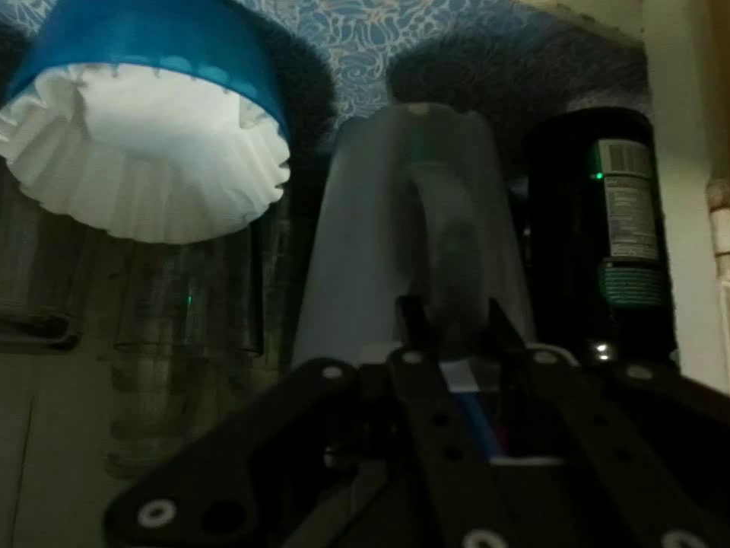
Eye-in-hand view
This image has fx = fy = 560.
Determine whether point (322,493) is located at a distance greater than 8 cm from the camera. yes
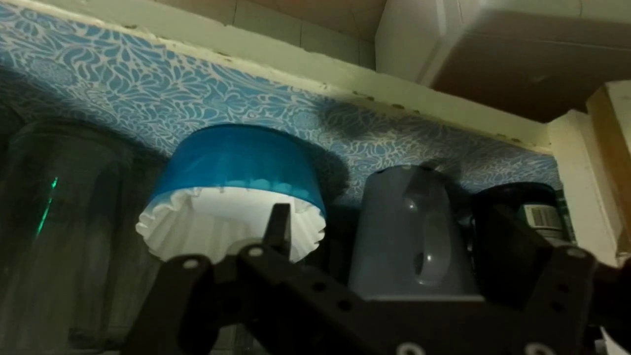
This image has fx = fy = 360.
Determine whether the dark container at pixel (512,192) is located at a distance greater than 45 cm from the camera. no
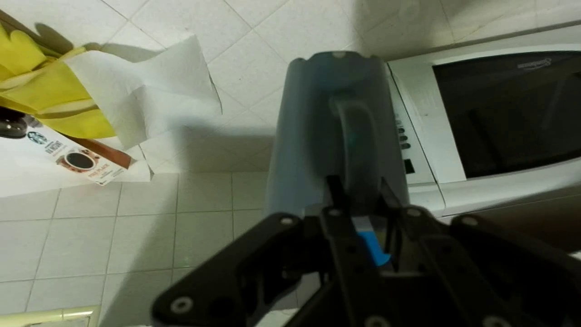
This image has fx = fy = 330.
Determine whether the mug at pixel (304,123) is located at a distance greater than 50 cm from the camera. no
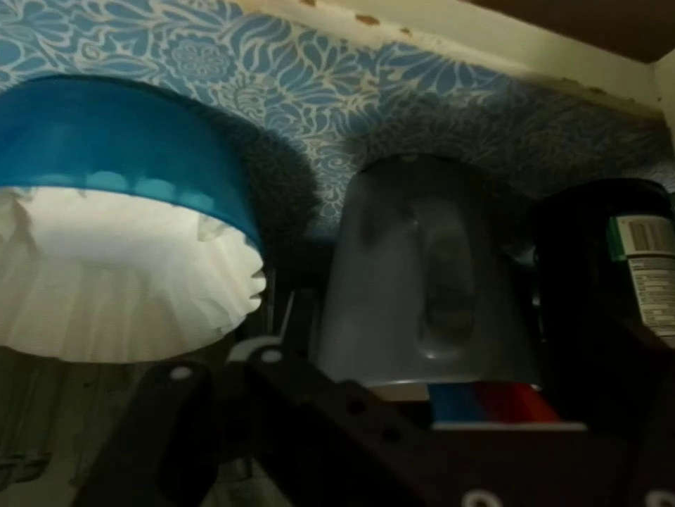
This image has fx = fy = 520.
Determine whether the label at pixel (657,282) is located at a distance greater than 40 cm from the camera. no
